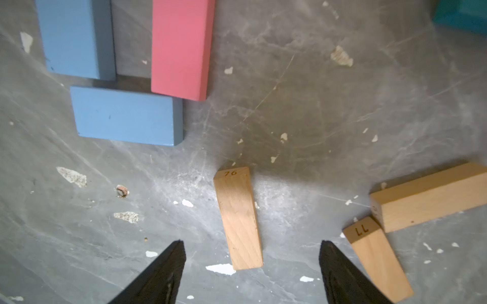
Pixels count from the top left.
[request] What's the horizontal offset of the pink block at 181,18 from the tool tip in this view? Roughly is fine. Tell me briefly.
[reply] Something like 4 cm to the left.
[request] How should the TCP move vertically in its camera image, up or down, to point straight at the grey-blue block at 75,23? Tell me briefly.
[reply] Up, toward the grey-blue block at 75,23.
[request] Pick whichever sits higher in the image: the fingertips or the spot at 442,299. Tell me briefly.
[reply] In the image, the fingertips appear higher than the spot at 442,299.
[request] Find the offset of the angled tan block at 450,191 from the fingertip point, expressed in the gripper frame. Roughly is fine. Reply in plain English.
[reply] 14 cm to the right, 1 cm up and 3 cm forward in the gripper frame.
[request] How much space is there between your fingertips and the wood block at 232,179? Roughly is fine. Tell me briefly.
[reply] The gap is 4 cm.
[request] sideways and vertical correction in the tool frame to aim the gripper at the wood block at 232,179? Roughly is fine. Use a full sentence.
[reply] Move the gripper 1 cm to the left and 2 cm up.
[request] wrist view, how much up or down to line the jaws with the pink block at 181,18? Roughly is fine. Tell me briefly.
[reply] Move 11 cm up.
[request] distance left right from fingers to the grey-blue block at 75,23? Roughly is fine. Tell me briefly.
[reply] Roughly 9 cm to the left.
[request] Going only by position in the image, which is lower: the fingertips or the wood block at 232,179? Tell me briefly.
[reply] In the image, the fingertips appear lower than the wood block at 232,179.
